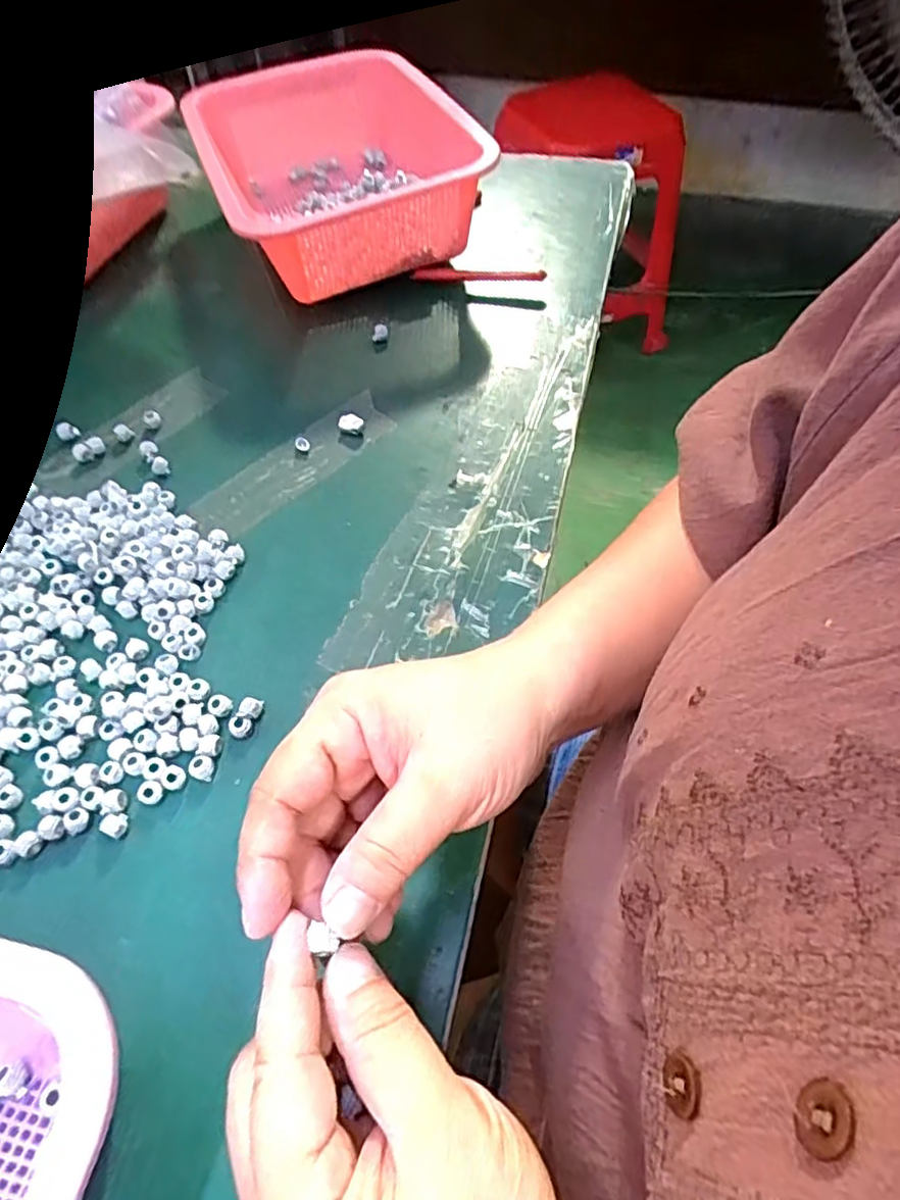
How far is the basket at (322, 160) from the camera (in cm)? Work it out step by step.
Edges: (225, 218), (490, 133)
Actual span ≈ 21.6 cm
Apparent span = √((490 − 225)² + (218 − 133)²) = 278 px
Focal length ≈ 650 px
Distance = focal length × actual span / apparent span = 650 × 21.6 / 278 = 50.5 cm
